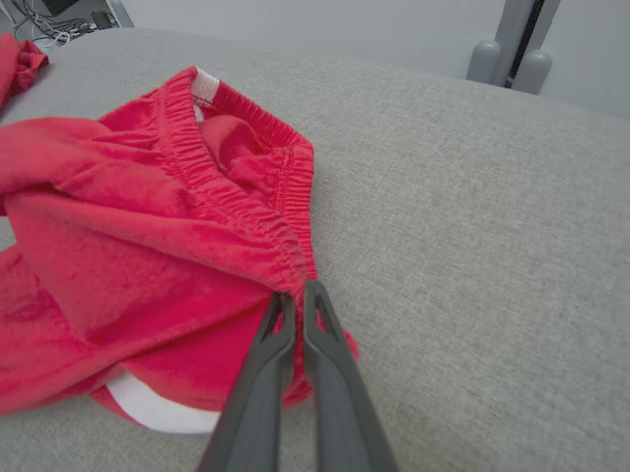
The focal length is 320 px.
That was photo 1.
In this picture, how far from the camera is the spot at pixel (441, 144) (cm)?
The camera is 21.6 centimetres from the spot at pixel (441, 144).
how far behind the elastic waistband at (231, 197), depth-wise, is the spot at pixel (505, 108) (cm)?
The spot at pixel (505, 108) is farther by 11.1 centimetres.
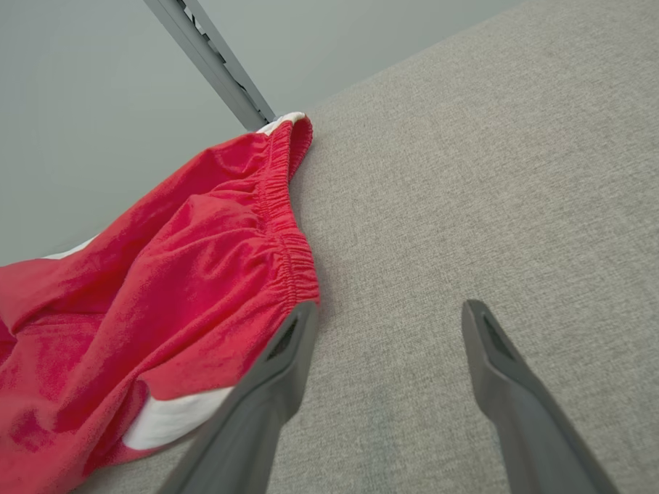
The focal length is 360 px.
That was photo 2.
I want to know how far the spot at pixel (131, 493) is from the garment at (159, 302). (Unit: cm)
8.4 centimetres
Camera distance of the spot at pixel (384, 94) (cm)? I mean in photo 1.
The spot at pixel (384, 94) sits about 25.9 centimetres away.
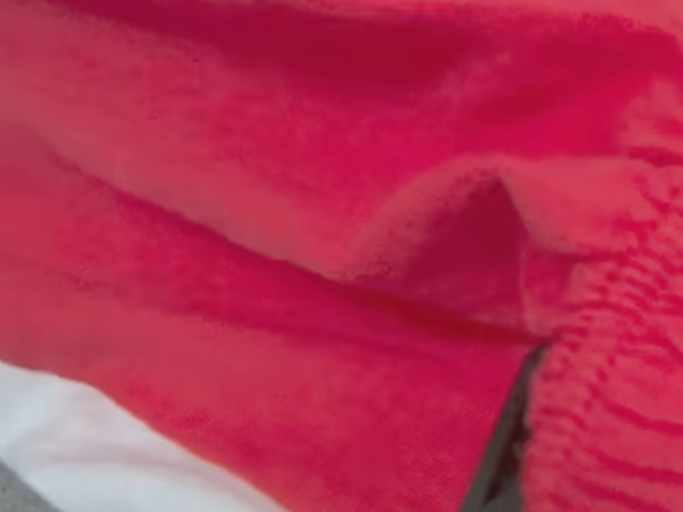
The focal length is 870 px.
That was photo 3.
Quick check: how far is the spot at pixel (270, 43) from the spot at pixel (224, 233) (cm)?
Close to 3.3 centimetres.
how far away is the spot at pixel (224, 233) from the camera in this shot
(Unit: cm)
Roughly 15.6 centimetres.
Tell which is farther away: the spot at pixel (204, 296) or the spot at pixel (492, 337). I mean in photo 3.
That would be the spot at pixel (204, 296).
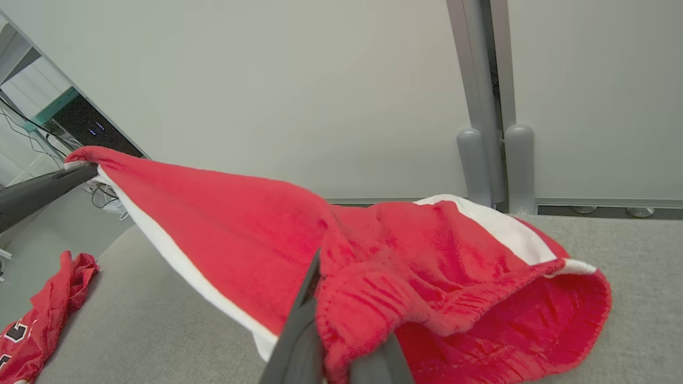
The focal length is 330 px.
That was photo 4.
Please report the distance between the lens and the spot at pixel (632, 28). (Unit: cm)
It's roughly 34.0 centimetres from the lens.
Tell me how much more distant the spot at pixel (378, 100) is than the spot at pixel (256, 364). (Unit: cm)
Close to 29.5 centimetres.
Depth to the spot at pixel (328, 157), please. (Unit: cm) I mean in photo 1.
Somewhere near 21.3 centimetres.
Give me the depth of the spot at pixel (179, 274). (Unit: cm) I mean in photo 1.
Roughly 11.8 centimetres.
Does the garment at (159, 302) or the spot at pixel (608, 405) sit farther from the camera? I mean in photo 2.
The garment at (159, 302) is deeper.
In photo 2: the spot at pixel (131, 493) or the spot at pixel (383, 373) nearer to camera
The spot at pixel (383, 373) sits closer.
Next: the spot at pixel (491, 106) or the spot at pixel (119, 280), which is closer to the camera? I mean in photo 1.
Going with the spot at pixel (119, 280).
